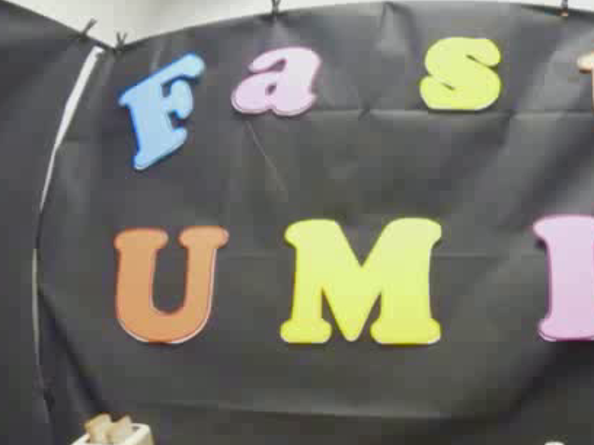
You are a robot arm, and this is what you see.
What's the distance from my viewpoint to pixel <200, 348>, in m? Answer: ~1.043 metres
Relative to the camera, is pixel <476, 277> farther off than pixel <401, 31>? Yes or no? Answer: No
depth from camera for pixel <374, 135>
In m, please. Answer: ~1.129 metres
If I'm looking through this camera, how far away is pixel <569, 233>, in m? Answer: ~0.889 metres
